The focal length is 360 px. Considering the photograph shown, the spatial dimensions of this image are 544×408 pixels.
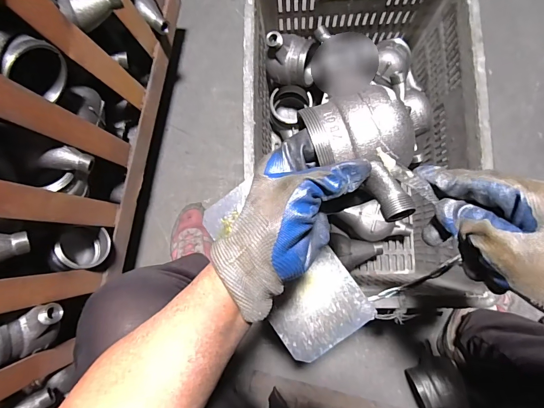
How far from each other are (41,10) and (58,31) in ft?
0.10

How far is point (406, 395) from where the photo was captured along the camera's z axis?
0.69 metres

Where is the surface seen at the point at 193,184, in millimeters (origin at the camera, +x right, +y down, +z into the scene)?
(-164, -39, 743)

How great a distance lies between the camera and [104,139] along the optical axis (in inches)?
21.11

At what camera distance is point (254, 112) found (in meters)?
0.50

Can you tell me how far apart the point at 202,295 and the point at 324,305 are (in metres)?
0.24

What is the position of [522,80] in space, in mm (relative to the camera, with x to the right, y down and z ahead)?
(511, -252, 743)

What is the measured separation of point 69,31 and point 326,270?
0.43m

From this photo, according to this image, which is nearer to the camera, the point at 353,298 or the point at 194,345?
the point at 194,345

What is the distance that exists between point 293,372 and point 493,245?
1.854 feet

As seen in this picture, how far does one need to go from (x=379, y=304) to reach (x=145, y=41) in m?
0.55

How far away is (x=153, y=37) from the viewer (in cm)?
61.8

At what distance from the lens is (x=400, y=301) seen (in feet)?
1.49

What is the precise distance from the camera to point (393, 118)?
0.880 ft

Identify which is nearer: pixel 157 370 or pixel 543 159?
pixel 157 370

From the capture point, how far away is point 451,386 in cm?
60.6

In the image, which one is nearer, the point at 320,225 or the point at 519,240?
the point at 519,240

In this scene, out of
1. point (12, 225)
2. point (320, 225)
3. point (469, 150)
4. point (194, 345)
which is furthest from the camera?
point (469, 150)

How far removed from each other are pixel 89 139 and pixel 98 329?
29.2cm

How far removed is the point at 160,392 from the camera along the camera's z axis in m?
0.25

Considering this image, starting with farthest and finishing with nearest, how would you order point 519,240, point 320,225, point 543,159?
point 543,159, point 320,225, point 519,240

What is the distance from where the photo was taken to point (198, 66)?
769 millimetres

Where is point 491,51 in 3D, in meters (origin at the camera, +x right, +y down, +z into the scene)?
(0.458, -0.318, 0.761)
